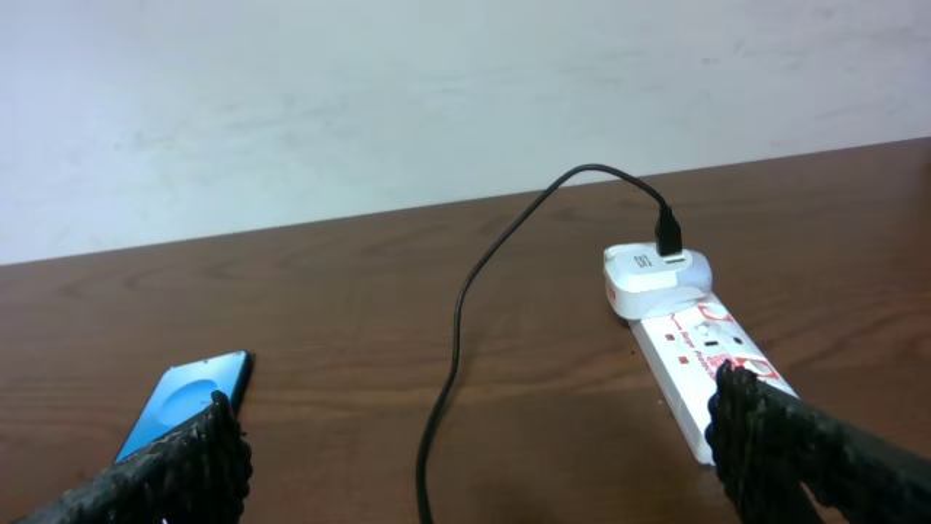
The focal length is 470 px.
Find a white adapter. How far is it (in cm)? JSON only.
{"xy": [658, 284], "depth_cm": 32.0}
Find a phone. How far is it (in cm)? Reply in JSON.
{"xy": [179, 399], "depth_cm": 36.1}
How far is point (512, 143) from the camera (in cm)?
59.2
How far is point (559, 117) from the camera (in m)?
0.574
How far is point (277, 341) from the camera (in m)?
0.420
